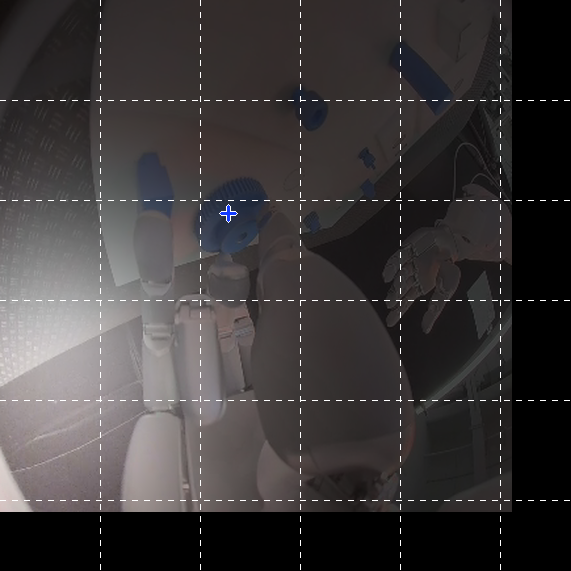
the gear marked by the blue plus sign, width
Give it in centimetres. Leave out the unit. 5.6
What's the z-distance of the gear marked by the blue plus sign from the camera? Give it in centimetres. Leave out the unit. 11.3
